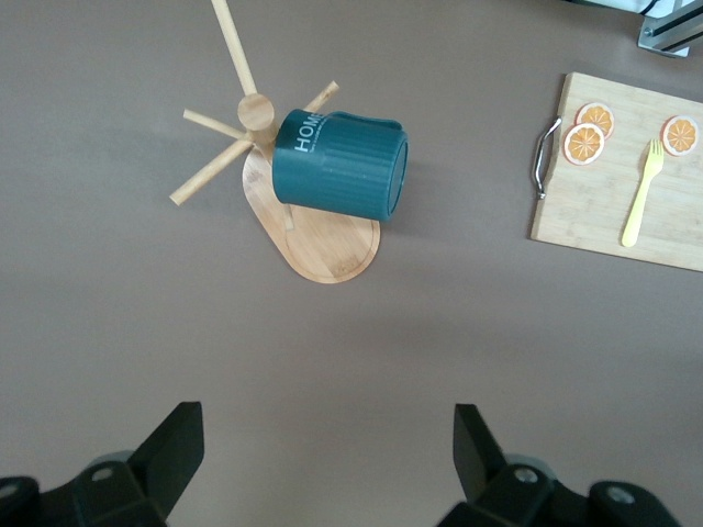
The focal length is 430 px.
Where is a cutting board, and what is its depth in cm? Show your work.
Position in the image: (584, 209)
Opposite edges: (616, 254), (649, 91)
Span in the image = √((649 - 616)² + (254 - 91)²) = 166 px
Physical span ≈ 23.8 cm
Distance from the camera = focal length × physical span / span in the image = 430 × 23.8 / 166 = 61.7 cm
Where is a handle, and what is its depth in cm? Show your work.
Position in the image: (631, 233)
Opposite edges: (627, 246), (644, 178)
Span in the image = √((644 - 627)² + (246 - 178)²) = 70 px
Physical span ≈ 10.2 cm
Distance from the camera = focal length × physical span / span in the image = 430 × 10.2 / 70 = 62.7 cm
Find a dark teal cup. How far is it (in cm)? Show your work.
Position in the image: (341, 161)
Opposite edges: (331, 211), (348, 113)
Span in the image = √((348 - 331)² + (211 - 113)²) = 99 px
Physical span ≈ 8.1 cm
Distance from the camera = focal length × physical span / span in the image = 430 × 8.1 / 99 = 35.2 cm
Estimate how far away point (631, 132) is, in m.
0.610
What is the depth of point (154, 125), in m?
0.543
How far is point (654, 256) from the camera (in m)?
0.642
